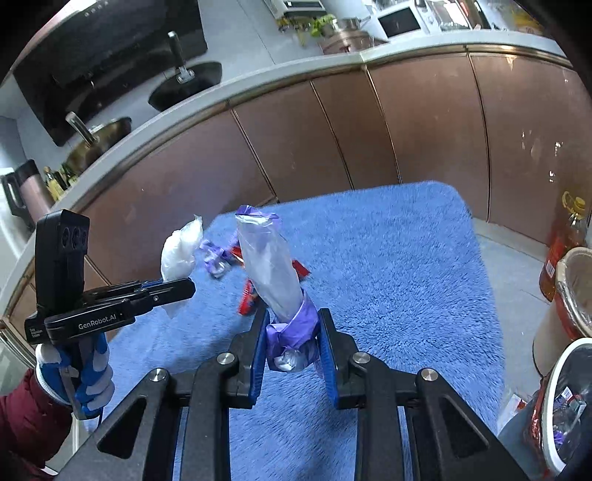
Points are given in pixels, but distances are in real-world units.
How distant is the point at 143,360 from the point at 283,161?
630 millimetres

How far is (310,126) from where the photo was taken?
0.65 m

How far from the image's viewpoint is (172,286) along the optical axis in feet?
0.60

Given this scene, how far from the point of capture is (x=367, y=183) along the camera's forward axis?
2.814ft

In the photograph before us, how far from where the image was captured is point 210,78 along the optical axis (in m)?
0.60

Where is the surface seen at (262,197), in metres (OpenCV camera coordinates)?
(-0.090, -0.181, 0.667)

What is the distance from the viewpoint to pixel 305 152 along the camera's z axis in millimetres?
679

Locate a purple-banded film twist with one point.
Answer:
(273, 273)

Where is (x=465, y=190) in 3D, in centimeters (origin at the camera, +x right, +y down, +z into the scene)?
(67.0, -25.8, 66.4)

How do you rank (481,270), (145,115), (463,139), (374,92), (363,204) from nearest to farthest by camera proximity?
1. (481,270)
2. (363,204)
3. (463,139)
4. (374,92)
5. (145,115)

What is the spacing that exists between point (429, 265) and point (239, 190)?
1.790 feet

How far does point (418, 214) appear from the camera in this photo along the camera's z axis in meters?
0.28

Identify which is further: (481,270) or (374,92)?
(374,92)

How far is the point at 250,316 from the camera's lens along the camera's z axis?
27.0cm

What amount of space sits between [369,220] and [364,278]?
0.11 metres

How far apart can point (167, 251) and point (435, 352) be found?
0.821 ft

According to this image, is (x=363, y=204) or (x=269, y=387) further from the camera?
(x=363, y=204)

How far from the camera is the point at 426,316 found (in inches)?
6.83
